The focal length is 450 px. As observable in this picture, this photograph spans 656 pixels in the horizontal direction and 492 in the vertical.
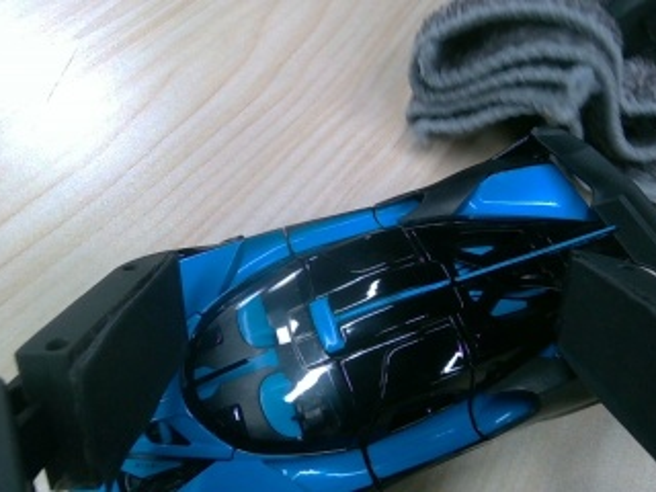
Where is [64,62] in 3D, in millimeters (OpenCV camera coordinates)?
(-103, -72, 173)

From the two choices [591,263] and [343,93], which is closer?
[591,263]

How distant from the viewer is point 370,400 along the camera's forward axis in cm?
8.8

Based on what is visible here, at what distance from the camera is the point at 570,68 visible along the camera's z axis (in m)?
0.128

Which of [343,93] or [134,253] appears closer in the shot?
[134,253]

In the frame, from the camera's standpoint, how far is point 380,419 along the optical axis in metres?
0.088

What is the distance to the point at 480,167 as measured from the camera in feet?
0.398

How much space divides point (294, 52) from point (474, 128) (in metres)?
0.083

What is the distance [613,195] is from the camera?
11.3 cm

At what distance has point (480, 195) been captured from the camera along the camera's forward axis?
0.115 m

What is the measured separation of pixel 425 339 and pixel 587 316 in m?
0.029

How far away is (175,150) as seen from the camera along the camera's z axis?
15.5 centimetres

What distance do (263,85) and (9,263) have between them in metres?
0.106

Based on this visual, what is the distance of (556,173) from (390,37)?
0.354ft

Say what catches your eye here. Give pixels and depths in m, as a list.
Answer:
- blue-and-black toy car [376, 339]: 0.090 m

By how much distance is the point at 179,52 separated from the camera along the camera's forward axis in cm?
18.0

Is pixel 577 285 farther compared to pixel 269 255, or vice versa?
pixel 269 255

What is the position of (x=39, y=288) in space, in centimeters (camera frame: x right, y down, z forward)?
(-8.3, 1.2, 12.8)
